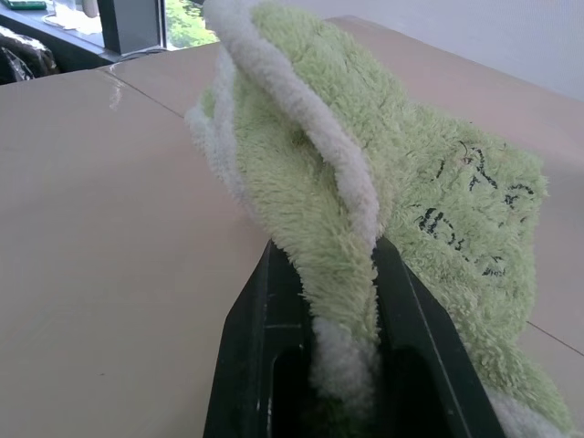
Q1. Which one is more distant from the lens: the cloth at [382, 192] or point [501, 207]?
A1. The more distant is point [501, 207].

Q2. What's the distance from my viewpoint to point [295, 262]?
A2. Roughly 6.4 cm.

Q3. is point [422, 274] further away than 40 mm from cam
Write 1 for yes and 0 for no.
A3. 1

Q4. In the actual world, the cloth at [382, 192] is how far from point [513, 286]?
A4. Close to 5.4 cm.

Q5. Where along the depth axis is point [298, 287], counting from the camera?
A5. The depth is 6.2 cm.

